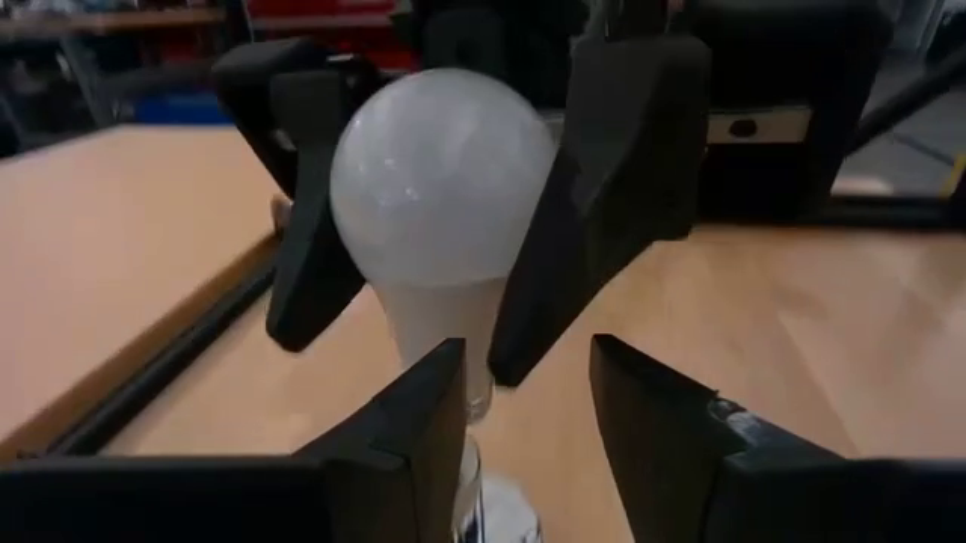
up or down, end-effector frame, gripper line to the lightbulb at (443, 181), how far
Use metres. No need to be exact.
up 0.04
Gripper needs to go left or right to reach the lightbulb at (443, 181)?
left
